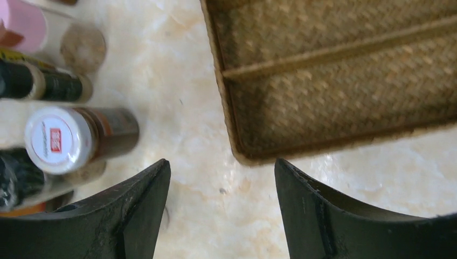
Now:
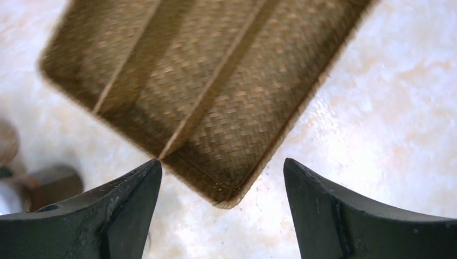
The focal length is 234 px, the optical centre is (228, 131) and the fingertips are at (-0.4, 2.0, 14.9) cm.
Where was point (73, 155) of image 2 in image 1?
[144, 112]
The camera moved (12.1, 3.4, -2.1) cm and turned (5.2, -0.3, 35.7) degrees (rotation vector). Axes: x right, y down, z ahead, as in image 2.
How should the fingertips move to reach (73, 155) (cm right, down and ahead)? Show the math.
In image 1: (144, 112)
Lens distortion: small
Without the rotation = (144, 112) rotated by (-5.2, 0.3, -35.7) degrees = (156, 184)
Shift in x = 156 − 73 = 83 px
Pixels from centre = 156 − 228 = -72 px
Depth = (focal length × move right − pixels from centre × move ahead) / shift = (234 × 12.1 − (-72) × (-2.1)) / 83 = (2831.4 − 151.2) / 83 = 2680.2 / 83 = 32.3 cm
Right of the camera ≈ -21.7 cm
Down from the camera ≈ 3.4 cm
Offset = (right, down, depth) − fingertips = (-21.7, 3.4, 32.3) − (-0.4, 2.0, 14.9) = (-21.3, 1.4, 17.4) cm
Is that point where the fingertips would close? no
